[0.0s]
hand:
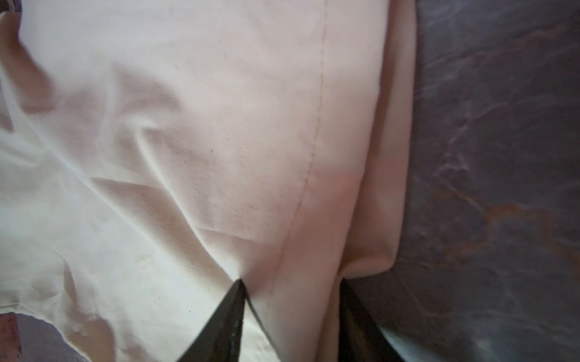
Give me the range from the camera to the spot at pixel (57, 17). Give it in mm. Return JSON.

{"estimate_mm": 138}

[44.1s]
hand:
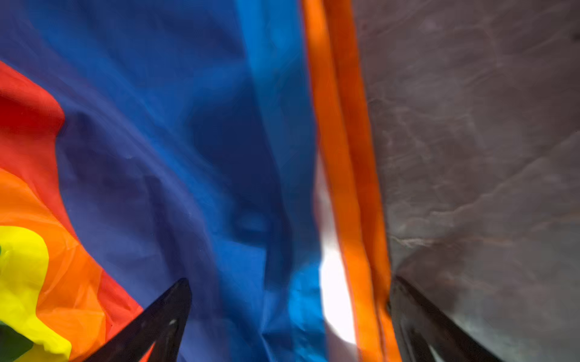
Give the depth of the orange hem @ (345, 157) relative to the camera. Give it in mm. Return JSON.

{"estimate_mm": 97}

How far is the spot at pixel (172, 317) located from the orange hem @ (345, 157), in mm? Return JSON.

{"estimate_mm": 97}

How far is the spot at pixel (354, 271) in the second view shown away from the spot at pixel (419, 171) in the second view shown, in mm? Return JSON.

{"estimate_mm": 53}

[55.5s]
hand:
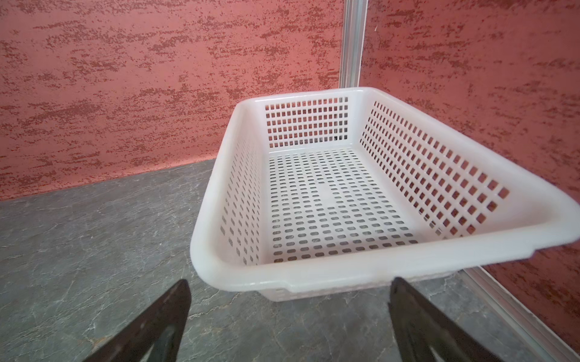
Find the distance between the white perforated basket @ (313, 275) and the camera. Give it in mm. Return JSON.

{"estimate_mm": 112}

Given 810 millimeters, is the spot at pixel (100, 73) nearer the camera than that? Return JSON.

{"estimate": true}

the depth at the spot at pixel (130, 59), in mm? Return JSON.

{"estimate_mm": 342}

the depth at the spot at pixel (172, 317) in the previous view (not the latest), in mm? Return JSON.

{"estimate_mm": 82}

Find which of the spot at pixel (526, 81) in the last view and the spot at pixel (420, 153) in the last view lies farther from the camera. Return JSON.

{"estimate": "spot at pixel (420, 153) in the last view"}

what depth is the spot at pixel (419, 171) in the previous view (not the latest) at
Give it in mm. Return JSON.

{"estimate_mm": 87}

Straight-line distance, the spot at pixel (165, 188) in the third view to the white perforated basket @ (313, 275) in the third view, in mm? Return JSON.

{"estimate_mm": 344}

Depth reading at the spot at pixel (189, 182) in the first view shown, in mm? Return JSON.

{"estimate_mm": 102}

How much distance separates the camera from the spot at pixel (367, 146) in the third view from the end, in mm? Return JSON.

{"estimate_mm": 80}

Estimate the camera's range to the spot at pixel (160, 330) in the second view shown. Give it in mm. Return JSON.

{"estimate_mm": 75}

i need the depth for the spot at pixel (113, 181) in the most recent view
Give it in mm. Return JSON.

{"estimate_mm": 398}

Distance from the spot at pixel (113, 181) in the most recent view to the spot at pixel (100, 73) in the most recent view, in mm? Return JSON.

{"estimate_mm": 182}

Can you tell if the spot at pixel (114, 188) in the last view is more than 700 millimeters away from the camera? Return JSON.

{"estimate": false}

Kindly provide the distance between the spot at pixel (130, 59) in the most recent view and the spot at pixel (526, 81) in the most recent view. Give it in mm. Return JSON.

{"estimate_mm": 521}

